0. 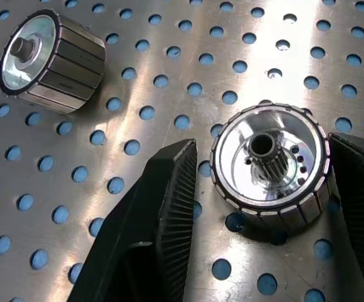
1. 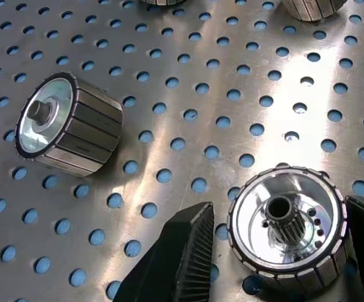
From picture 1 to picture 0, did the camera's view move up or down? down
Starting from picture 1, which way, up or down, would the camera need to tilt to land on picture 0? down
